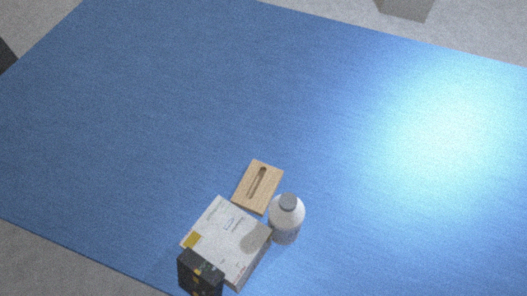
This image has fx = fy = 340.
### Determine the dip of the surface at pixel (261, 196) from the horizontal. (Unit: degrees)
0

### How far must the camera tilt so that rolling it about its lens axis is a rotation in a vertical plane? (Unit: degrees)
58

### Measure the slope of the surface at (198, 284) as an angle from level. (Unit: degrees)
75

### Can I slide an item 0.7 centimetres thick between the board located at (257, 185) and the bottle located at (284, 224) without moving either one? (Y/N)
Y

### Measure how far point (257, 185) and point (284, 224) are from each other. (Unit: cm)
16.6

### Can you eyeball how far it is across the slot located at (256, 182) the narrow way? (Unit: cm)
1.5

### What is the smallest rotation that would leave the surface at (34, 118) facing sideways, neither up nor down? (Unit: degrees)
90

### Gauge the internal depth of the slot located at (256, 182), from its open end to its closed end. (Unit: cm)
1.6

